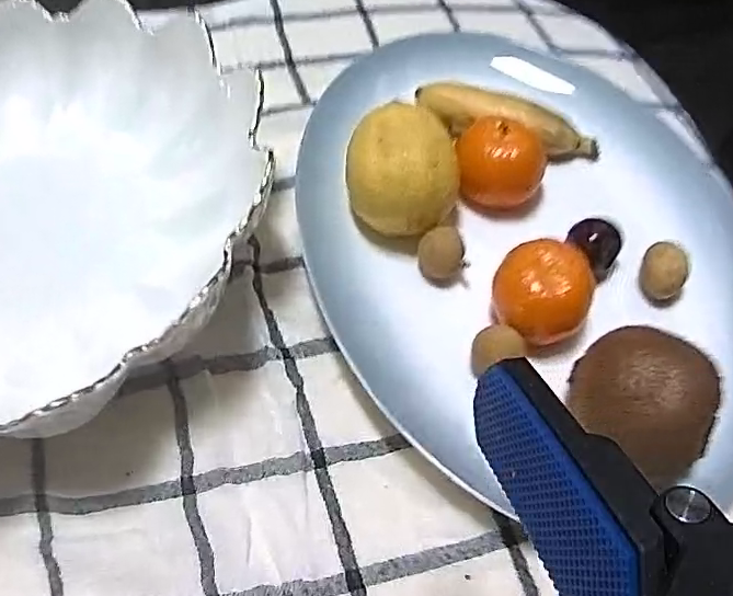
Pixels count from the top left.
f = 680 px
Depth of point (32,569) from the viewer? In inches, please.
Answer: about 8.8 in
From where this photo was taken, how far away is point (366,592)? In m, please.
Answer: about 0.237 m
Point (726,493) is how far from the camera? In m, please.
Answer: about 0.240 m
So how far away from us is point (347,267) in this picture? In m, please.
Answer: about 0.309 m
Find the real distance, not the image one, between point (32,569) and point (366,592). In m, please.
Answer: about 0.126 m
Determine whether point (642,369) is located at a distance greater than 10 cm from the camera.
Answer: yes
